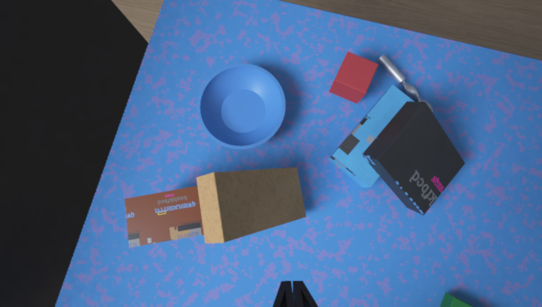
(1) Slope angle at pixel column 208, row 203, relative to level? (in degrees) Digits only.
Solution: 40
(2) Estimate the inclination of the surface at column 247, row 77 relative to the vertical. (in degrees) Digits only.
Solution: 46
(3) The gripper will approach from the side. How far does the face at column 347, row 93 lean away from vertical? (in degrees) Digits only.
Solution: 0
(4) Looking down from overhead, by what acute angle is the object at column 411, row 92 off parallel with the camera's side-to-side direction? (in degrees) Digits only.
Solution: 52
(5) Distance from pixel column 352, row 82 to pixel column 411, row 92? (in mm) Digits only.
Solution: 85
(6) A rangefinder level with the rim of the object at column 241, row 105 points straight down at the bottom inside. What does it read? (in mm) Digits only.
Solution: 21
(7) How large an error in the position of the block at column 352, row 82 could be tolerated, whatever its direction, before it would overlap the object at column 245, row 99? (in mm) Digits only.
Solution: 58
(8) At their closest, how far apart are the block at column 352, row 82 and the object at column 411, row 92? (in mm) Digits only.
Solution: 22
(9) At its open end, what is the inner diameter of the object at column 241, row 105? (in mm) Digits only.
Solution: 95
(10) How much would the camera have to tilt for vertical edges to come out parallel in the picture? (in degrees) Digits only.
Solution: 82
